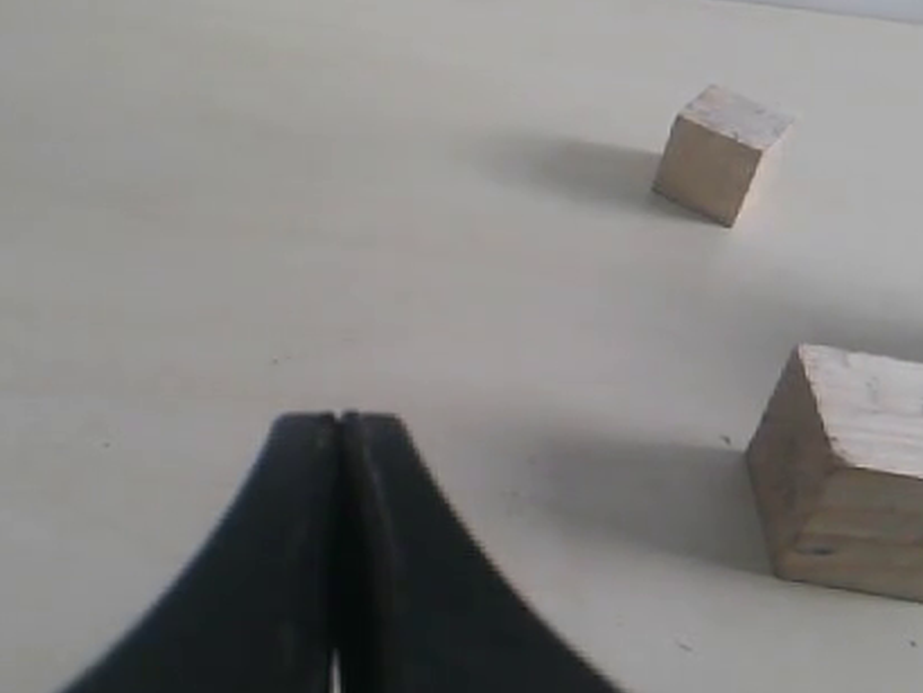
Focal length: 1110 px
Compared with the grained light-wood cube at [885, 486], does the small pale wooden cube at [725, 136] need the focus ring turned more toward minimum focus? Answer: no
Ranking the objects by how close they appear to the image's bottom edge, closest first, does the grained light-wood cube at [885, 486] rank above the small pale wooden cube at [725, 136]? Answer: yes
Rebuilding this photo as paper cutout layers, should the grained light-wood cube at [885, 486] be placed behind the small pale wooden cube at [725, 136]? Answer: no
